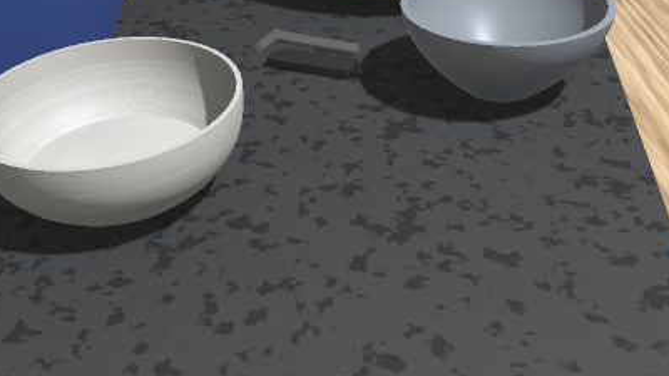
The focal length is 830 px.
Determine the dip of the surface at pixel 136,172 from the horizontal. Approximately 88°
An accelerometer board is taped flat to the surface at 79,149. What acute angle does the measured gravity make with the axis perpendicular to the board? Approximately 0°
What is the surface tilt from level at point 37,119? Approximately 59°
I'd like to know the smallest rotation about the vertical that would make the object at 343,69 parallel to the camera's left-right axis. Approximately 22°
